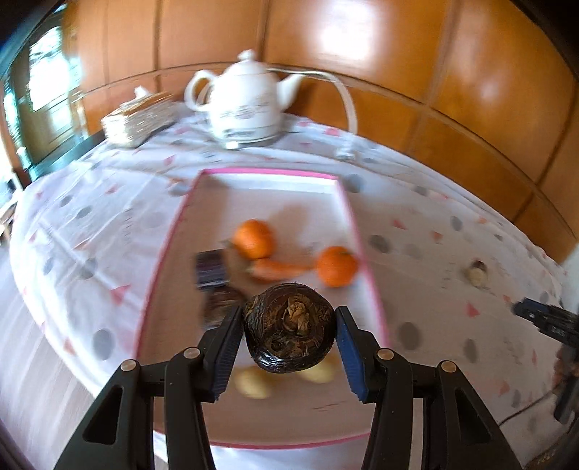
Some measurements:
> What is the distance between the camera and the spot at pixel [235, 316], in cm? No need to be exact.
About 10 centimeters from the camera.
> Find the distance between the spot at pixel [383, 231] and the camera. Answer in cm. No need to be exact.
Roughly 28 centimeters from the viewpoint.
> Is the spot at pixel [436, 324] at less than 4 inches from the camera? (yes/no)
No
